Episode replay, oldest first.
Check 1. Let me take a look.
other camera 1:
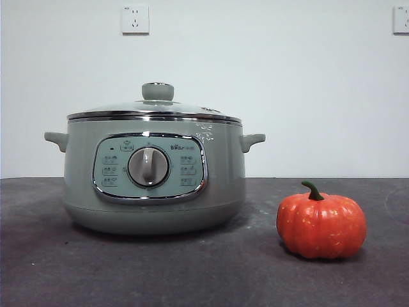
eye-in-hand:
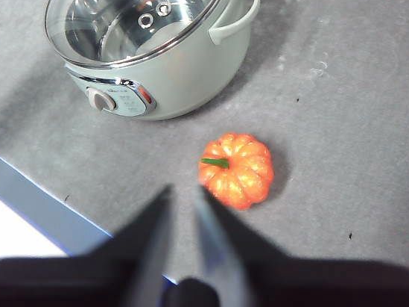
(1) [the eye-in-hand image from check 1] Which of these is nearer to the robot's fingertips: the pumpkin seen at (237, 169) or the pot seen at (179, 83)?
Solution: The pumpkin.
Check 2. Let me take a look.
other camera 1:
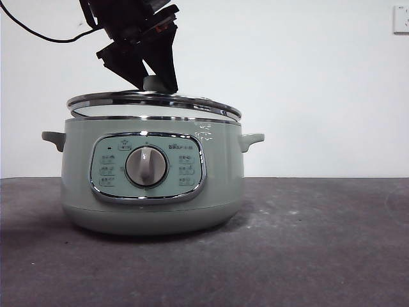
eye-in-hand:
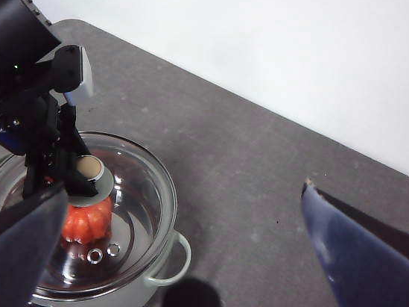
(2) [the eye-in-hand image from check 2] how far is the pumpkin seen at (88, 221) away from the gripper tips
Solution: 14.1 in.
